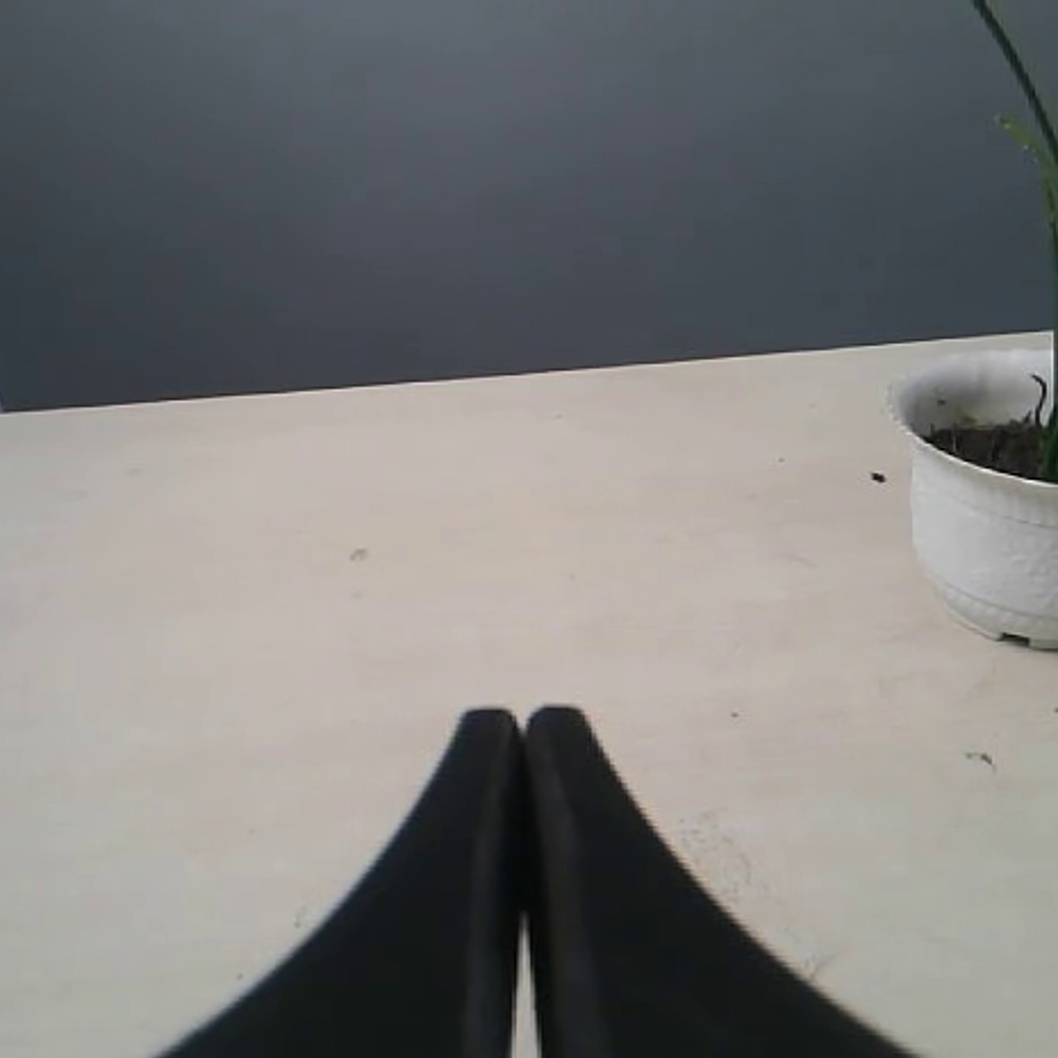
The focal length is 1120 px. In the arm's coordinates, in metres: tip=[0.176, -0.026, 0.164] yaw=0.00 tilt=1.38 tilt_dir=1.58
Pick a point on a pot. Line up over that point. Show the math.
Pot: pixel (1052, 540)
Going straight down, the gripper lands: below the image
Offset right in the image ≈ 0.199 m
Offset up in the image ≈ 0.265 m
Image right, in the arm's axes = (cos(yaw), sin(yaw)) = (cos(0.00), sin(0.00)) = (1.000, 0.000)
Image up, in the arm's axes = (-sin(yaw), cos(yaw)) = (0.000, 1.000)
Move = offset right × image right + offset up × image up = 0.199 × (1.000, 0.000) + 0.265 × (0.000, 1.000) = (0.199, 0.265) m
Goal = tip + move = (0.176, -0.026) + (0.199, 0.265) = (0.375, 0.239) m
Length of the move = √(0.199² + 0.265²) = 0.331 m
Lined up to begin with (within 0.02 m)? 0.331 ≥ 0.02, so no
